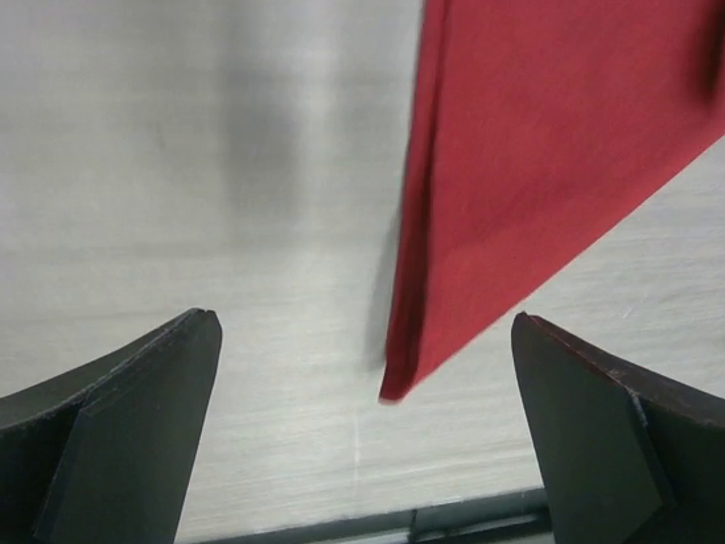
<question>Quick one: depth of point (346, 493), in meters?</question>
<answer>0.282 meters.</answer>
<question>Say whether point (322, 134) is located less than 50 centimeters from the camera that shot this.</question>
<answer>Yes.</answer>
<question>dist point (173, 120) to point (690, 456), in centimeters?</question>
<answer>18.8 centimeters.</answer>
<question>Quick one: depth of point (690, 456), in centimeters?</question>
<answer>6.6 centimeters.</answer>
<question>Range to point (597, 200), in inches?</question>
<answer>9.4 inches.</answer>
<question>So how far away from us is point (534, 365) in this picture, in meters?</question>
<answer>0.129 meters.</answer>
